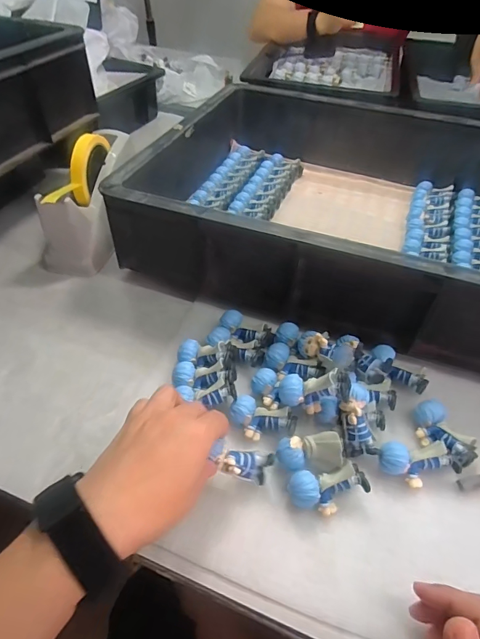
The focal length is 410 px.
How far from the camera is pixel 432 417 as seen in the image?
1.216 feet

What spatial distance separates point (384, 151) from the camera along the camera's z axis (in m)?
0.67

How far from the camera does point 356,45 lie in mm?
1066

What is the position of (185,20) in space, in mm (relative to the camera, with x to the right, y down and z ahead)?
(-227, -1241, 1679)

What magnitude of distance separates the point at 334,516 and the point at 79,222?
0.42 metres

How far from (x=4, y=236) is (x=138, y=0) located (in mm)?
2089

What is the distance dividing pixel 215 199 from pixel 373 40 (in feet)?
2.61

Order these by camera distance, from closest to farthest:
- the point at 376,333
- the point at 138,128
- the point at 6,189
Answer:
the point at 376,333 → the point at 6,189 → the point at 138,128

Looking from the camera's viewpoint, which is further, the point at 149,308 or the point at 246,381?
the point at 149,308

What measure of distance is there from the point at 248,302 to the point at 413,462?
238mm

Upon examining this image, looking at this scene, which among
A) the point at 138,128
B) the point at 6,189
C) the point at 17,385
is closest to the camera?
the point at 17,385

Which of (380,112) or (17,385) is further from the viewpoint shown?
(380,112)

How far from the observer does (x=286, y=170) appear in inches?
26.98

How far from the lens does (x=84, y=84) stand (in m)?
0.58

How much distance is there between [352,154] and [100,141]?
0.41 metres

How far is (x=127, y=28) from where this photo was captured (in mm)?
977

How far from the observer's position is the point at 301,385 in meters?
0.36

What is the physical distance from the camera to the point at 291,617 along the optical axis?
0.29 m

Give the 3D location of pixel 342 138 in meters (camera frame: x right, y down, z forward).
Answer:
(0.171, -0.301, 0.674)

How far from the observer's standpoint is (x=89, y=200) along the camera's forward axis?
1.740ft

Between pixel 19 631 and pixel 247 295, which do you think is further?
pixel 247 295

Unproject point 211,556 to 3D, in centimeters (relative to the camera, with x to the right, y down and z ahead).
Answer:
(-2.2, 18.0, 30.8)

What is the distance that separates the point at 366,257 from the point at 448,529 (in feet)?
0.78
